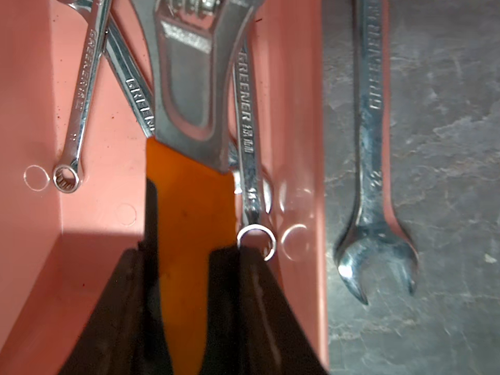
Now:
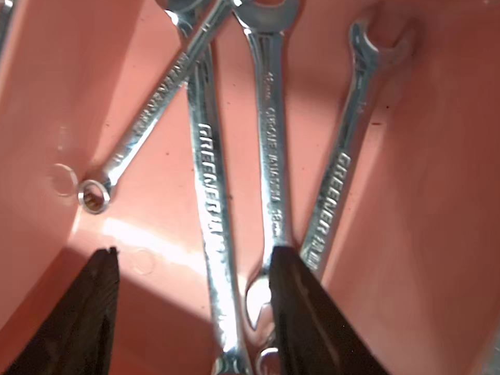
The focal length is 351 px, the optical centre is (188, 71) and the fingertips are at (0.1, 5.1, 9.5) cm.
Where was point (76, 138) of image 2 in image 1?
[35, 139]
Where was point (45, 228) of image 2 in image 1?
[36, 225]
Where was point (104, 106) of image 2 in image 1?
[49, 103]
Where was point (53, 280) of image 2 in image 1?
[58, 261]
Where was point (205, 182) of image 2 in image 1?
[148, 124]
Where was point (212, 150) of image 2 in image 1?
[143, 96]
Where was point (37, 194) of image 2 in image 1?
[18, 200]
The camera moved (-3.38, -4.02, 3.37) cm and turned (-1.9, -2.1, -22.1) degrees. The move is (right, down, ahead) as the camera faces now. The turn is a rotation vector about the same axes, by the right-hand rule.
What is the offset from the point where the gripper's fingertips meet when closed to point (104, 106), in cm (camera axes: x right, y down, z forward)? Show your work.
Match in image 1: (49, 103)
Lens distortion: small
Corrected for the turn = (49, 103) rotated by (1.9, 2.1, 22.1) degrees = (64, 40)
Shift in y = 40 - 106 = -66 px
Pixels from centre = 40 - 71 = -31 px
Depth = (focal length * move down - pixels from centre * move ahead) / shift = (351 * (-4.02) - (-31) * 3.37) / (-66) = (-1411.02 - (-104.47)) / (-66) = -1306.55 / (-66) = 19.8 cm
Right of the camera = (x - centre x) * depth / focal length = (104 - 188) * 19.8 / 351 = -4.7 cm
Down from the camera = (y - centre y) * depth / focal length = (106 - 71) * 19.8 / 351 = 2.0 cm
Offset = (right, down, depth) - fingertips = (-4.7, 2.0, 19.8) - (0.1, 5.1, 9.5) = (-4.8, -3.1, 10.3) cm
Between the fingers? no
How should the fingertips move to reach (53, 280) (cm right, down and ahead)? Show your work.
Match in image 1: (58, 261)
Lens distortion: small
Corrected for the turn = (58, 261) rotated by (1.9, 2.1, 22.1) degrees = (16, 186)
Shift in y = 186 - 280 = -94 px
Pixels from centre = 186 - 71 = 115 px
Depth = (focal length * move down - pixels from centre * move ahead) / shift = (351 * (-4.02) - 115 * 3.37) / (-94) = (-1411.02 - 387.55) / (-94) = -1798.57 / (-94) = 19.1 cm
Right of the camera ~ -7.4 cm
Down from the camera ~ 10.7 cm
Offset = (right, down, depth) - fingertips = (-7.4, 10.7, 19.1) - (0.1, 5.1, 9.5) = (-7.5, 5.6, 9.6) cm
Between the fingers? no
